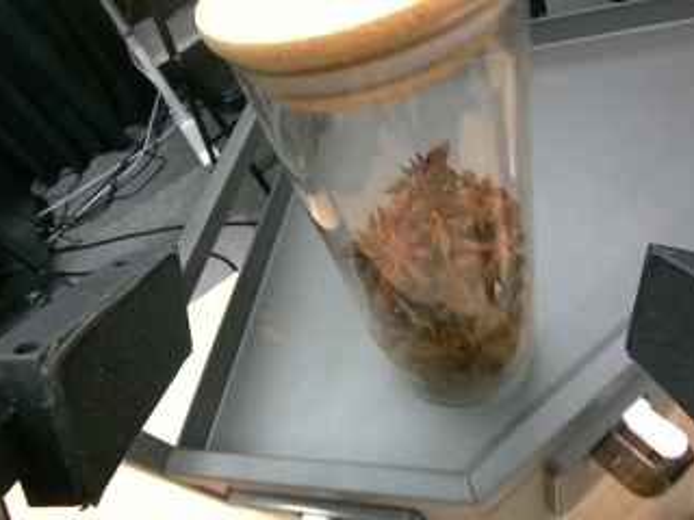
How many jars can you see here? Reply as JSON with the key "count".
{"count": 1}

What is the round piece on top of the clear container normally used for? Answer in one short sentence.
It is used to close the container and keep its contents fresh.

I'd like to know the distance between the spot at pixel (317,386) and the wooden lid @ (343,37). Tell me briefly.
Somewhere around 16.6 centimetres.

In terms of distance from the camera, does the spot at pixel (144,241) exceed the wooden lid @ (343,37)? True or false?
True

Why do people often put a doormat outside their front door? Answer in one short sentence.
It lets people wipe dirt and water off their shoes before going inside.

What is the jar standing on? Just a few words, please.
A grey tray with raised edges

